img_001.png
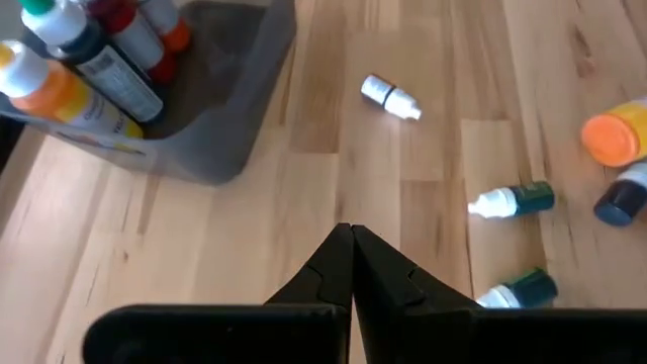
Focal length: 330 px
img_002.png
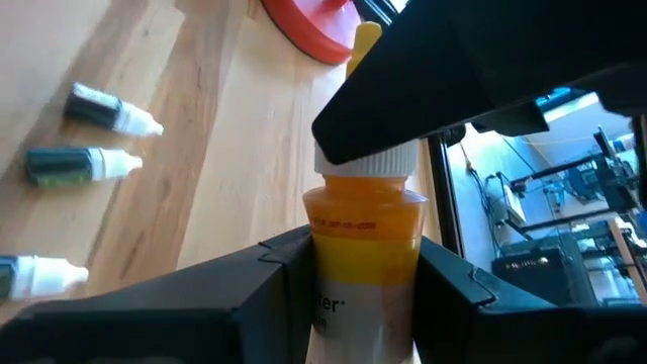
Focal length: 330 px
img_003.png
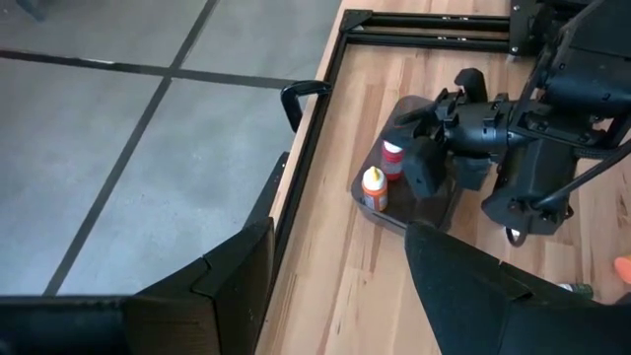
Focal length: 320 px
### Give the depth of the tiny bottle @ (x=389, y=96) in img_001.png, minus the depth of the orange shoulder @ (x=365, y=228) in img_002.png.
15.9 cm

